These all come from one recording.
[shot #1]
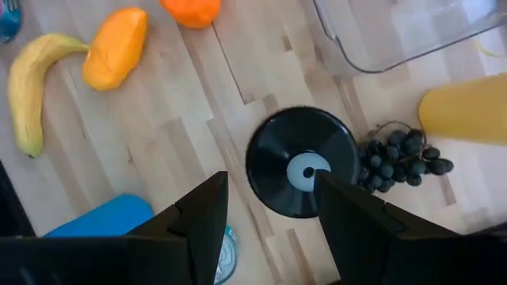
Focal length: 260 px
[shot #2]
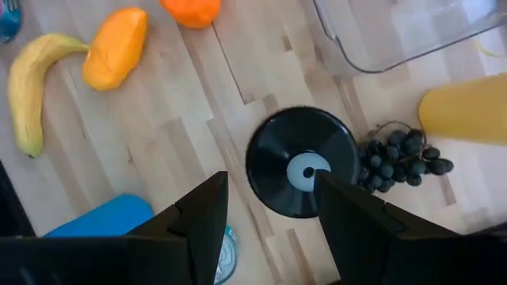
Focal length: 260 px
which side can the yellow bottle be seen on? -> Right
